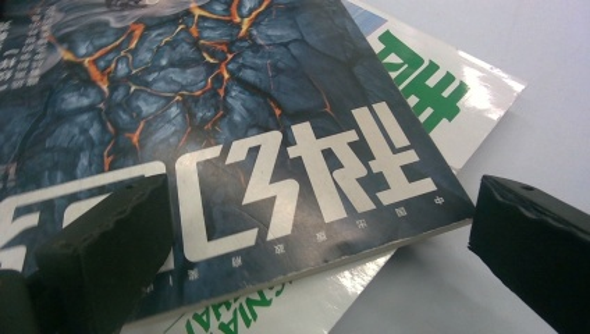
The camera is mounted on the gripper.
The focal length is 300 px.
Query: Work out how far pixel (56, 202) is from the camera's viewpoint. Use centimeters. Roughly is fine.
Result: 9 centimeters
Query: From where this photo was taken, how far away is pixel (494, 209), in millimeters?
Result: 74 millimeters
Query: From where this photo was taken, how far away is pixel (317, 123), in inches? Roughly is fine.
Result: 4 inches
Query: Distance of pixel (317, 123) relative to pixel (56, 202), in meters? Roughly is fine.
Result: 0.09 meters
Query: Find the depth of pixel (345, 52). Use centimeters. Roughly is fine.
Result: 13 centimeters
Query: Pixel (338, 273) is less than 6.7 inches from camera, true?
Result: yes
